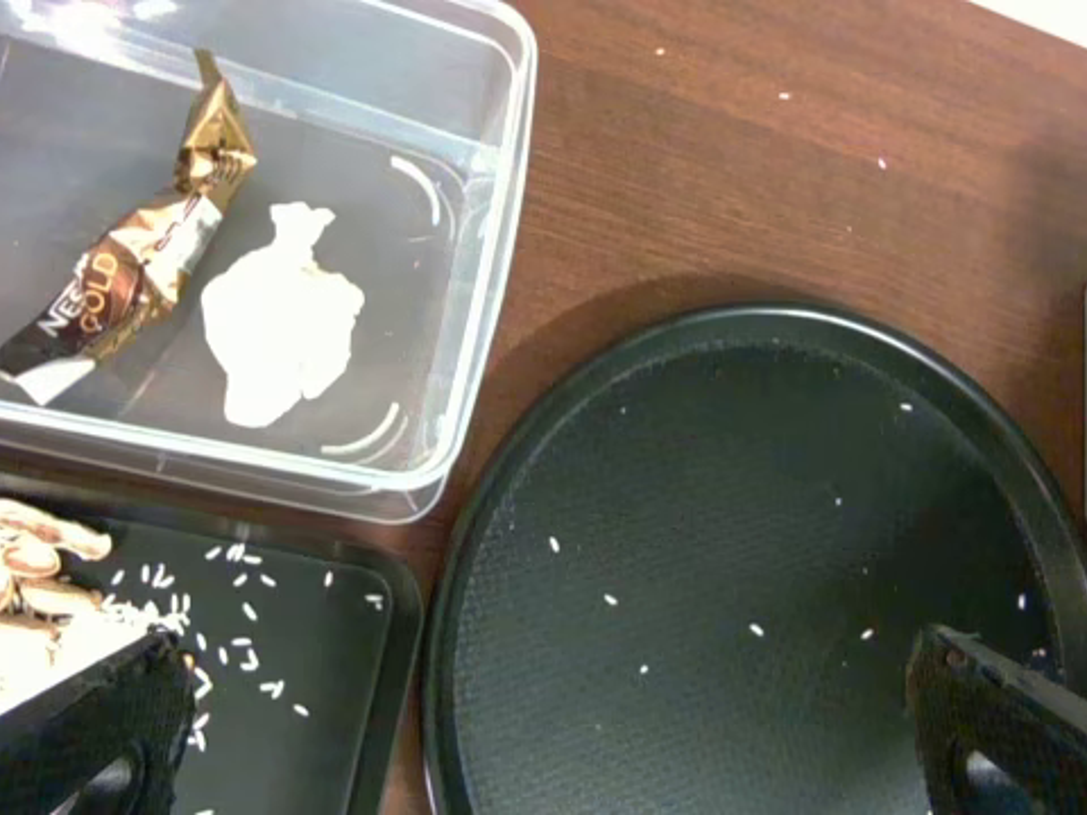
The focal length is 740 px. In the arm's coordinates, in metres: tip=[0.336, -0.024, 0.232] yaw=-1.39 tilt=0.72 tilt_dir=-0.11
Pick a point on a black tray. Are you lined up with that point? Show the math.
Black tray: at (288, 761)
Spot straight below the gripper: (416, 605)
Gap right in the image: about -0.048 m
Gap up in the image: about -0.062 m
Image right, in the arm's axes = (cos(yaw), sin(yaw)) = (cos(-1.39), sin(-1.39)) = (0.180, -0.984)
Image up, in the arm's axes = (-sin(yaw), cos(yaw)) = (0.984, 0.180)
Move = gap right * image right + gap up * image up = -0.048 * (0.180, -0.984) + (-0.062) * (0.984, 0.180) = (-0.070, 0.036) m
Target = tip + move = (0.336, -0.024) + (-0.070, 0.036) = (0.266, 0.012) m
Distance to move = sqrt((-0.070)^2 + 0.036^2) = 0.079 m
Lined up (within 0.02 m)? 0.079 >= 0.02, so no
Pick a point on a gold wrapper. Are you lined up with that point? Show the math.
Gold wrapper: at (132, 270)
Spot straight below the gripper: (416, 605)
Gap right in the image: about -0.120 m
Gap up in the image: about 0.131 m
Image right, in the arm's axes = (cos(yaw), sin(yaw)) = (cos(-1.39), sin(-1.39)) = (0.180, -0.984)
Image up, in the arm's axes = (-sin(yaw), cos(yaw)) = (0.984, 0.180)
Move = gap right * image right + gap up * image up = -0.120 * (0.180, -0.984) + 0.131 * (0.984, 0.180) = (0.107, 0.142) m
Target = tip + move = (0.336, -0.024) + (0.107, 0.142) = (0.443, 0.118) m
Distance to move = sqrt(0.107^2 + 0.142^2) = 0.178 m
Lined up (within 0.02 m)? 0.178 >= 0.02, so no
